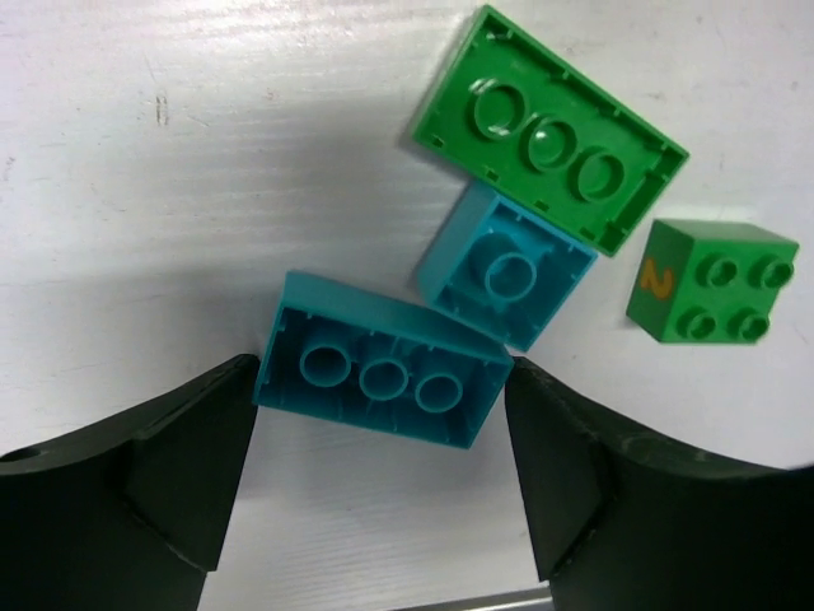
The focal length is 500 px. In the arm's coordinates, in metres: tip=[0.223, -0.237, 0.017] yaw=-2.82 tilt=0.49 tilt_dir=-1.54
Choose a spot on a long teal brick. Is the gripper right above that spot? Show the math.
Long teal brick: at (382, 378)
Going straight down, the gripper lands at: (379, 366)
Gap right in the picture ≈ -0.001 m
Gap up in the picture ≈ 0.004 m
Picture right, in the arm's axes = (cos(yaw), sin(yaw)) = (cos(-2.82), sin(-2.82)) = (-0.949, -0.316)
Picture up, in the arm's axes = (-sin(yaw), cos(yaw)) = (0.316, -0.949)
Move = gap right × picture right + gap up × picture up = -0.001 × (-0.949, -0.316) + 0.004 × (0.316, -0.949) = (0.002, -0.003) m
Goal = tip + move = (0.223, -0.237) + (0.002, -0.003) = (0.225, -0.240) m
Length of the move = √(0.002² + (-0.003)²) = 0.004 m
Lined up (within 0.02 m)? 0.004 < 0.02, so yes
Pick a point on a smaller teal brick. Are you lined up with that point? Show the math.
Smaller teal brick: at (506, 283)
Going straight down, the gripper lands at: (379, 366)
Gap right in the picture ≈ 0.032 m
Gap up in the picture ≈ 0.030 m
Picture right, in the arm's axes = (cos(yaw), sin(yaw)) = (cos(-2.82), sin(-2.82)) = (-0.949, -0.316)
Picture up, in the arm's axes = (-sin(yaw), cos(yaw)) = (0.316, -0.949)
Move = gap right × picture right + gap up × picture up = 0.032 × (-0.949, -0.316) + 0.030 × (0.316, -0.949) = (-0.021, -0.039) m
Goal = tip + move = (0.223, -0.237) + (-0.021, -0.039) = (0.202, -0.276) m
Length of the move = √((-0.021)² + (-0.039)²) = 0.044 m
Lined up (within 0.02 m)? 0.044 ≥ 0.02, so no
